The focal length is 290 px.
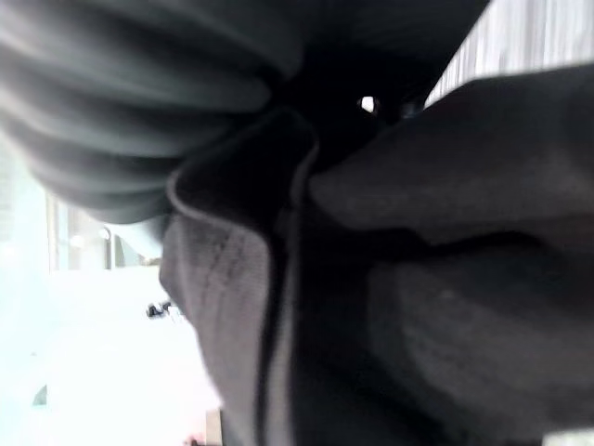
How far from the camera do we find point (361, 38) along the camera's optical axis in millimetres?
79

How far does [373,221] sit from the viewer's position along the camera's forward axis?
6.0 centimetres

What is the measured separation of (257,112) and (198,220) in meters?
0.030

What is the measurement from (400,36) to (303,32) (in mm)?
51

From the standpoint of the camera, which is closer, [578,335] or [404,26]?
[578,335]

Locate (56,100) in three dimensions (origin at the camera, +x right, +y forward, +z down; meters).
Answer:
(-0.051, 0.063, -0.031)

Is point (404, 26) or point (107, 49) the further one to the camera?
point (404, 26)

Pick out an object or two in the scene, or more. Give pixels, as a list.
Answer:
- black cloth [419,306]

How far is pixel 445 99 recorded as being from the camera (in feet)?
0.204

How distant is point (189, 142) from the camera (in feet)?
0.211

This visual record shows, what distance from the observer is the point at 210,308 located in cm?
6.2

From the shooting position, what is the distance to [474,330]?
4.9cm

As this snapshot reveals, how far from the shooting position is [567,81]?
1.87 inches

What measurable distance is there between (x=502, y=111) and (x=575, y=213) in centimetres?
2.1

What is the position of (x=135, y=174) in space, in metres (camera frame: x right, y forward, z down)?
(-0.037, 0.071, -0.016)

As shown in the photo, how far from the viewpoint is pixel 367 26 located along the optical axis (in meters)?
0.074

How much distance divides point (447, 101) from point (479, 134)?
13 mm

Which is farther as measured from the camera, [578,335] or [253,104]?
[253,104]
